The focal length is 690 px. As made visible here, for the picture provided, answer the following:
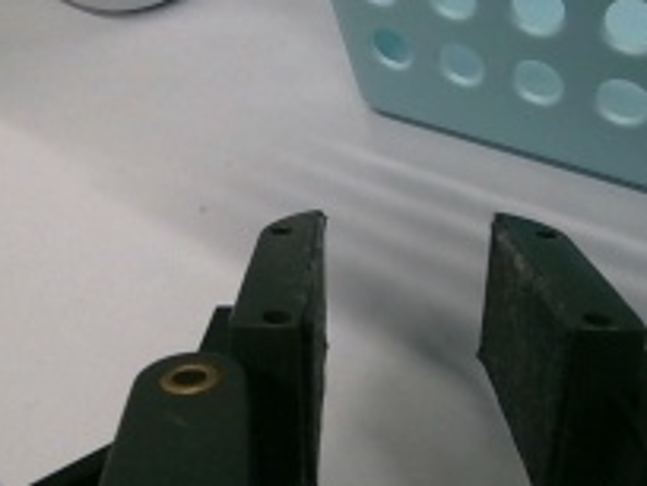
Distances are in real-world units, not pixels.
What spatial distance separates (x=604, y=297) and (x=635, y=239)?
5.3cm

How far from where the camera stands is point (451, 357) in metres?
0.12

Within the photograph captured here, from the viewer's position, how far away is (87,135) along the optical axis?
17.9 cm

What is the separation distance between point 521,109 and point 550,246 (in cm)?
4.7

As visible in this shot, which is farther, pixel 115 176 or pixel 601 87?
pixel 115 176

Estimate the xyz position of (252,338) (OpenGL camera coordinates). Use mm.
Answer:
(-7, -10, -74)

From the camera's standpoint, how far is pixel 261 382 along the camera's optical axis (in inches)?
2.92

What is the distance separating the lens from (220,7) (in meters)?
0.20

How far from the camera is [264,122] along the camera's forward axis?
0.541 ft

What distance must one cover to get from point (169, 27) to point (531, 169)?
0.12 metres

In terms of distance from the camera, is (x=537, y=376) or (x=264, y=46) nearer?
(x=537, y=376)

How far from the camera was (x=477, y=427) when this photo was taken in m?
0.11

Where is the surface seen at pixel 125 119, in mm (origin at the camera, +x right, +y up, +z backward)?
(-50, 32, -179)

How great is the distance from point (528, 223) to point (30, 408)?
10.0 centimetres

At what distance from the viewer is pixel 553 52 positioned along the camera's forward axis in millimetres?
112

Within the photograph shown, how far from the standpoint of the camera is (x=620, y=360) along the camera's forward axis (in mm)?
70

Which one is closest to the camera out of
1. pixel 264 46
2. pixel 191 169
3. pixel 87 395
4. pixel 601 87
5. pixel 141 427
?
pixel 141 427

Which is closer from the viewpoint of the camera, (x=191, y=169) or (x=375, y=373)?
(x=375, y=373)

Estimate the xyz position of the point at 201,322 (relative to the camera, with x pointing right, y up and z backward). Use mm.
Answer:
(-24, -15, -136)

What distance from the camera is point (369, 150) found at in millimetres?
151

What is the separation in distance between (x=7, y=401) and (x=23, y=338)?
0.046 ft

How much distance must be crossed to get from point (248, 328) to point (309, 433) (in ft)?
0.05

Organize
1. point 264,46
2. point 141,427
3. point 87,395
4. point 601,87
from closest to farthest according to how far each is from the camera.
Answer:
point 141,427 < point 601,87 < point 87,395 < point 264,46
